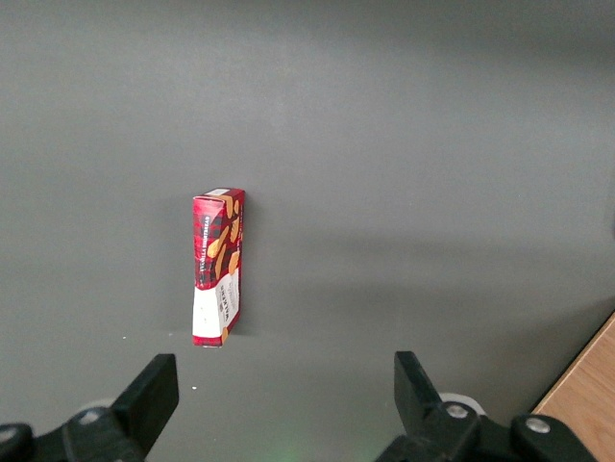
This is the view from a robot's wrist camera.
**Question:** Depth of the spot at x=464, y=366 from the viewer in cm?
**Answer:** around 60.4 centimetres

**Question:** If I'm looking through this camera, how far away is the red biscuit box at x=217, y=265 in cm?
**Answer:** around 46.1 centimetres

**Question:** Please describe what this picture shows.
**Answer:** The picture shows a small red and white package on a plain grey surface, with a pair of black gripper fingers at the bottom and a wooden item in the lower right corner.

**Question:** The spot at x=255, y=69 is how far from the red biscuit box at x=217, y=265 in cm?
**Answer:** around 25.8 centimetres

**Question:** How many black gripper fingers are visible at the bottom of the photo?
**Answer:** Two black gripper fingers are visible.

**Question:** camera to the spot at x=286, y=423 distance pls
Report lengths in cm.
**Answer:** around 63.3 centimetres

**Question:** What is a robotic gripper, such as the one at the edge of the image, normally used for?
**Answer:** Grasping and holding objects.

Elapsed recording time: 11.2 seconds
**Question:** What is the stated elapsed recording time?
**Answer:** The elapsed recording time is 11.2 seconds.

